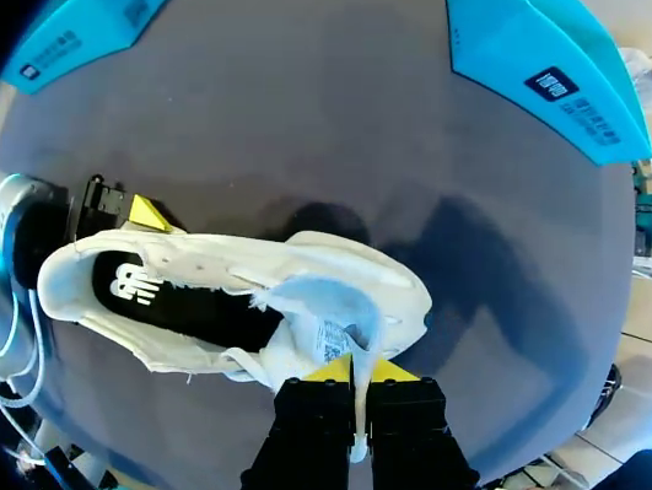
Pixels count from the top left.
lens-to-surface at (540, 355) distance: 25.2 centimetres
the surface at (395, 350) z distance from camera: 15.9 centimetres
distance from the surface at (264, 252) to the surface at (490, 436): 40.7 centimetres
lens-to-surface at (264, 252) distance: 16.6 centimetres
